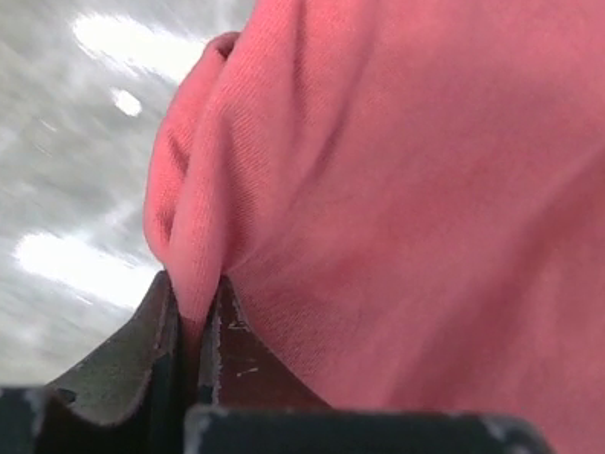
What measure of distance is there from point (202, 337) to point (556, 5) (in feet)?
0.430

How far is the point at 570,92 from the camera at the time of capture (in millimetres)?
173

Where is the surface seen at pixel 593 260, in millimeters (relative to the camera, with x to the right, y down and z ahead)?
(86, 10, 189)

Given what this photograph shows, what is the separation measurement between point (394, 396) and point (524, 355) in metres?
0.043

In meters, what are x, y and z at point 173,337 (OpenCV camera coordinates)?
(-0.022, 0.019, 0.099)

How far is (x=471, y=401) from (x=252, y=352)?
4.53 inches

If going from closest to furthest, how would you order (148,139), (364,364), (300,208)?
(300,208), (364,364), (148,139)

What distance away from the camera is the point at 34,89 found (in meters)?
0.192

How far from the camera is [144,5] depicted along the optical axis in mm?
186

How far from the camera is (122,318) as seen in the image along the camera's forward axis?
20.5cm

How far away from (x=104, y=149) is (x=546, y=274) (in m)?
0.144

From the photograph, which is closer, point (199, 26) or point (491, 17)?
point (491, 17)

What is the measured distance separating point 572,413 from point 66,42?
0.653ft

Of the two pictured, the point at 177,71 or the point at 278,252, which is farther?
the point at 177,71

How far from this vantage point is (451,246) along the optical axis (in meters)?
0.178

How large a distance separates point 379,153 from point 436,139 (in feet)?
0.058

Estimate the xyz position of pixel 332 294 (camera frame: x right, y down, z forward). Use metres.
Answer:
(0.008, 0.018, 0.166)

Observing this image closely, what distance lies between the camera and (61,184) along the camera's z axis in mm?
197

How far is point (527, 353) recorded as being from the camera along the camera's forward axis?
19.0cm

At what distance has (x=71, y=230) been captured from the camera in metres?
0.200

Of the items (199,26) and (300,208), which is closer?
(300,208)

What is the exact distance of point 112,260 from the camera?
20.1 cm

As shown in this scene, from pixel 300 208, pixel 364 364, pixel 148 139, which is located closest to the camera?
pixel 300 208
